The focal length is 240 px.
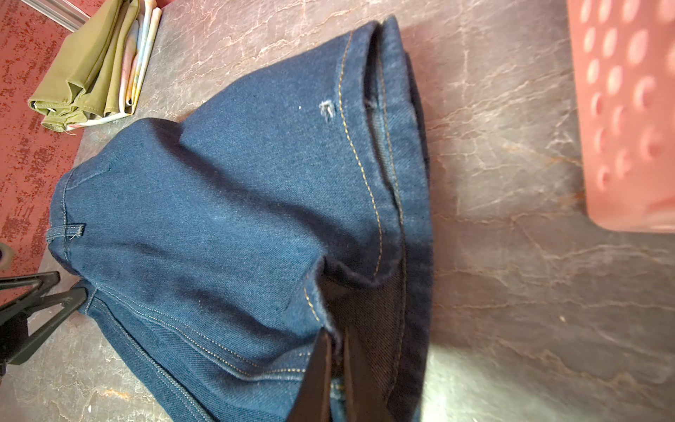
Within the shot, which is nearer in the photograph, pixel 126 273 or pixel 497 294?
pixel 497 294

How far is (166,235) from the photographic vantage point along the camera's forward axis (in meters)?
0.213

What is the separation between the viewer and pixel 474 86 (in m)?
0.144

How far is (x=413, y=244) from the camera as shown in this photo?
13.0 cm

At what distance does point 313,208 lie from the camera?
0.452 feet

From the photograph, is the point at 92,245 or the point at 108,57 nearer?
the point at 92,245

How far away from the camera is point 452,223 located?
0.441ft

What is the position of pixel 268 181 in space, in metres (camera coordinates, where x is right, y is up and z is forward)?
(-0.042, 0.014, 0.152)

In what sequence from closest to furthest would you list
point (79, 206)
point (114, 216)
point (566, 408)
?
point (566, 408) < point (114, 216) < point (79, 206)

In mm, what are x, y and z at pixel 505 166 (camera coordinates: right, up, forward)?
(93, 19, 128)

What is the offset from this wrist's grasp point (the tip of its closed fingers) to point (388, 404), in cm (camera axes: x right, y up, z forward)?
(2.9, -4.4, 2.6)

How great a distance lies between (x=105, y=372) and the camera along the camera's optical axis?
268mm

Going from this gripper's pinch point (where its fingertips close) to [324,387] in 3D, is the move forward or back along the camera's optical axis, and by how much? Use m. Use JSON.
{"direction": "back", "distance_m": 0.029}

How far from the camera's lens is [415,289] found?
127 millimetres

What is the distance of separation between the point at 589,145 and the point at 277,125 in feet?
0.501

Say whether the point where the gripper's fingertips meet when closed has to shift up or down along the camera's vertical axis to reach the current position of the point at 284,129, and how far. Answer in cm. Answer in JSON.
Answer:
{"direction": "up", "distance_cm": 9.2}

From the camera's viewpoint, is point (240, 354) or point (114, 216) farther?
point (114, 216)

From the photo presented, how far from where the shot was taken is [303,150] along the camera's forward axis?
139 mm

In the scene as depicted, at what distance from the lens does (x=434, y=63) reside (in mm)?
159

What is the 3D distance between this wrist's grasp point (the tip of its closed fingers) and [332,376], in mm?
14

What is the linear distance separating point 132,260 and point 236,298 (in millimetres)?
145

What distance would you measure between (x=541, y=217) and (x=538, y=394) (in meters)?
0.074

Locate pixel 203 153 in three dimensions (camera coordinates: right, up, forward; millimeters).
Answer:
(-101, 37, 185)

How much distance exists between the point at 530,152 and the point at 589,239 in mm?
46

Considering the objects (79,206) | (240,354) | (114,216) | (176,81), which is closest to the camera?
(240,354)

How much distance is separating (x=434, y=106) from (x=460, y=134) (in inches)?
0.99

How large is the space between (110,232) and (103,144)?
0.268m
